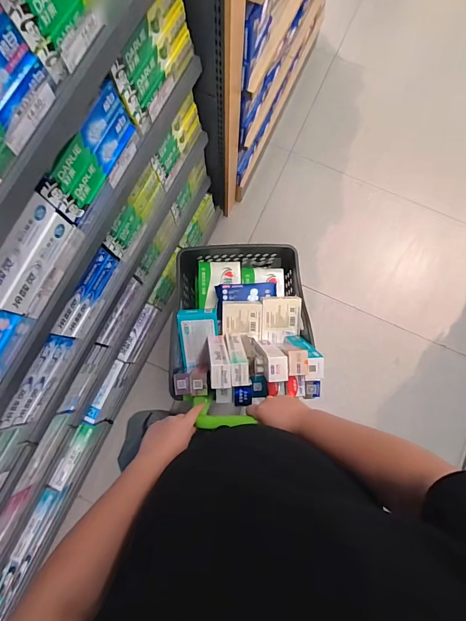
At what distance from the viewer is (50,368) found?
81.6cm

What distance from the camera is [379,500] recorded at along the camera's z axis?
441 mm

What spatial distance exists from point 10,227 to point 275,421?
52.5cm

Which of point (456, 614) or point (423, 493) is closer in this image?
point (456, 614)

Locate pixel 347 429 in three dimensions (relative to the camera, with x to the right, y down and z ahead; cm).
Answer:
(17.3, 18.1, 52.4)

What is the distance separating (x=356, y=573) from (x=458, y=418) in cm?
121.0

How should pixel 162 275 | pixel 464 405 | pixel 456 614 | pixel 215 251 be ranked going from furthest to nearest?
pixel 464 405 → pixel 162 275 → pixel 215 251 → pixel 456 614

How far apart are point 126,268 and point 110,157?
0.331m

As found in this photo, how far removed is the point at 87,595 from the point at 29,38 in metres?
0.663

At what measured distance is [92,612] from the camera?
39.4cm

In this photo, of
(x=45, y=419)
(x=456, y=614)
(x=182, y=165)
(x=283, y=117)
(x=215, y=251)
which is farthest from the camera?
(x=283, y=117)

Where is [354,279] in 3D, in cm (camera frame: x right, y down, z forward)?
(54.3, -14.0, 154.0)

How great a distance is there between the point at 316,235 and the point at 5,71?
1.305 m

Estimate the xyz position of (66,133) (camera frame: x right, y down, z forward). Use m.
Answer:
(-0.262, -0.278, 0.541)

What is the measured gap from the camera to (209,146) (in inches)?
43.27

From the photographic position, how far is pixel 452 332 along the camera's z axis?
1.455 meters

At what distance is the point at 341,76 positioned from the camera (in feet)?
5.379

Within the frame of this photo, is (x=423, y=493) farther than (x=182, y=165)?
No

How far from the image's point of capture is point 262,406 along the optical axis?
0.626 meters

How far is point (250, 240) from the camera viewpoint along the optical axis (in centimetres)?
154.7

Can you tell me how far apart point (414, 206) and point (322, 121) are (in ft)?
1.930

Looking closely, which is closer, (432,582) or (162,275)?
(432,582)

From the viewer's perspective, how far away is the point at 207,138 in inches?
40.92
